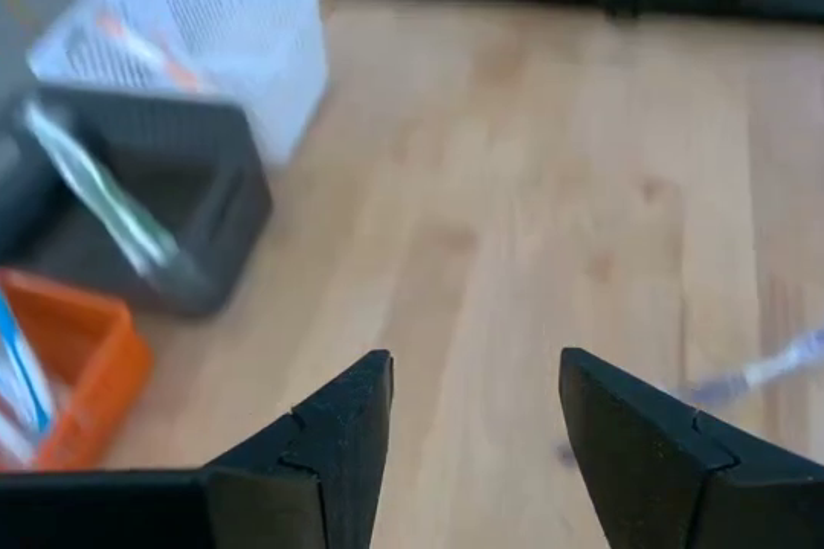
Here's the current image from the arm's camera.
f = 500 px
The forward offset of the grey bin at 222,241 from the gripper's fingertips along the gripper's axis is 8 in.
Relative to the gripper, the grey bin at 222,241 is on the left.
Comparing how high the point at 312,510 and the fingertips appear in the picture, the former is lower.
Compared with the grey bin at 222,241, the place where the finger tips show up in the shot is lower.
